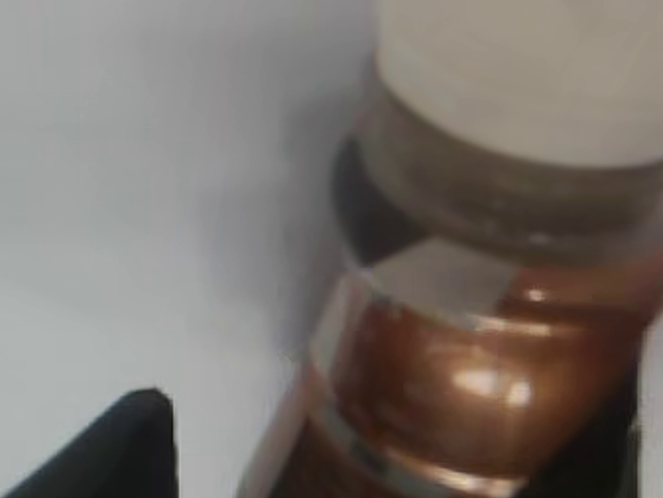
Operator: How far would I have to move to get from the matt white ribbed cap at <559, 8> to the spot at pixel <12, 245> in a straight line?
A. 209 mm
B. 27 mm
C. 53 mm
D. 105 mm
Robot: D. 105 mm
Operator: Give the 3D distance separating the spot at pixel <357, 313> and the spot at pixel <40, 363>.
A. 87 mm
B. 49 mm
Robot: A. 87 mm
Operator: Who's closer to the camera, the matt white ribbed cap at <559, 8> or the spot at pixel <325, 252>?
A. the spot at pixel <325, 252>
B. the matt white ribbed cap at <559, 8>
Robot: B. the matt white ribbed cap at <559, 8>
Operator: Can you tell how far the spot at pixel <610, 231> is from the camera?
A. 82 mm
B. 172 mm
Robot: A. 82 mm
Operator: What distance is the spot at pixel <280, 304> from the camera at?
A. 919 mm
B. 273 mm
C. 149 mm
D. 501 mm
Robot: C. 149 mm
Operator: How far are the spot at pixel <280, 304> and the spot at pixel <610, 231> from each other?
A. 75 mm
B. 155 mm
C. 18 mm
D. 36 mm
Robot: A. 75 mm
